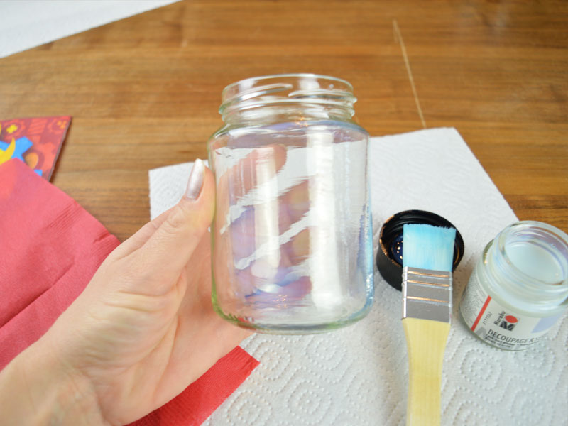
1. Give me the width of the black screw lid, please. Roughly is fine.
5 cm
2. Before I pick it up, is the glass jar seen at (291, 206) wider than 4 cm? Reply YES or NO.
YES
3. Need to know how long the glass jar seen at (291, 206) is before moving on. Roughly is fine.
11 cm
4. How far from the camera would you say the glass jar seen at (291, 206) is? Roughly is fine.
23 cm
